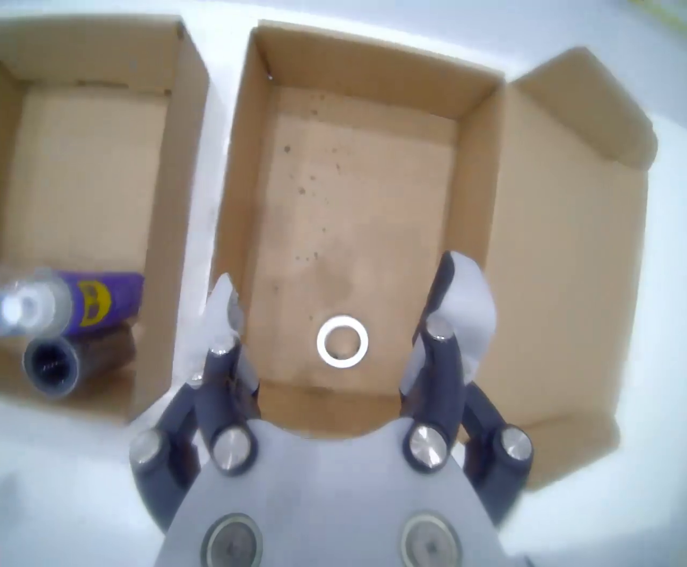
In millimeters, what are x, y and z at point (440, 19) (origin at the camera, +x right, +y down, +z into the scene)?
(113, -279, 264)

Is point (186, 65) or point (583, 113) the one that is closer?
point (186, 65)

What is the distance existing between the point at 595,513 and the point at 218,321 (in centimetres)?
53.4

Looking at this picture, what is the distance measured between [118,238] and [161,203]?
92 mm

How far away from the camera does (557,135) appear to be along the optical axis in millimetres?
232

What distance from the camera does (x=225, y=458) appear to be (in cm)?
5.5

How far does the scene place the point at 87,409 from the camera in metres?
0.186

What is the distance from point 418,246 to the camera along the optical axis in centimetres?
26.8

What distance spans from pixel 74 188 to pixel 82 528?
1.232 feet

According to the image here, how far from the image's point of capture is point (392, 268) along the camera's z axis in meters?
0.266

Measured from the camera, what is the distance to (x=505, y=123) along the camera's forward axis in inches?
8.03

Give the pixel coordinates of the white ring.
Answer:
[342, 341]

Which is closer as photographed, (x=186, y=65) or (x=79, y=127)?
(x=186, y=65)

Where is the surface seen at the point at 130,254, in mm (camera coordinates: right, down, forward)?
(-204, -19, 247)

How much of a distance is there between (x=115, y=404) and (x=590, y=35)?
650 millimetres

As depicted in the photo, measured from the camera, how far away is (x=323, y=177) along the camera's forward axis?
0.259 m

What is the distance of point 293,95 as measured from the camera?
0.253 m

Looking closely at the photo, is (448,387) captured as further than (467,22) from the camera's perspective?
No
